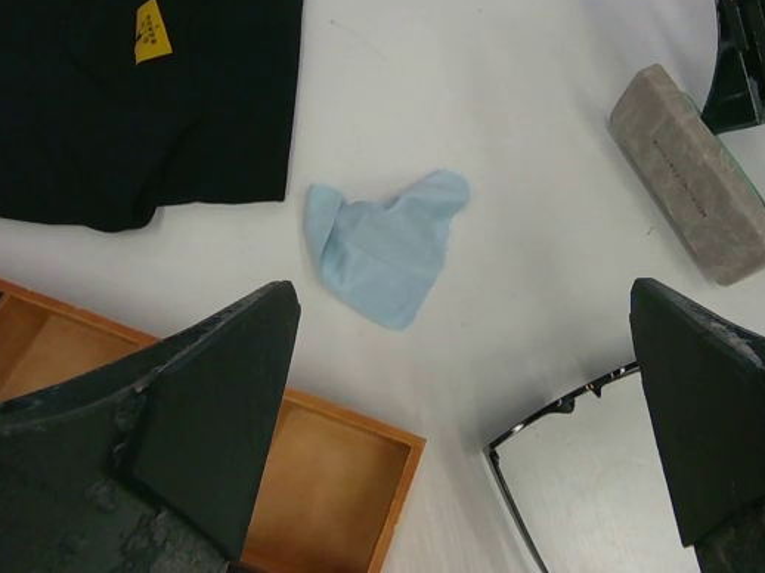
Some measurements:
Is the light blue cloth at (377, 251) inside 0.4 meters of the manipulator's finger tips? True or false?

True.

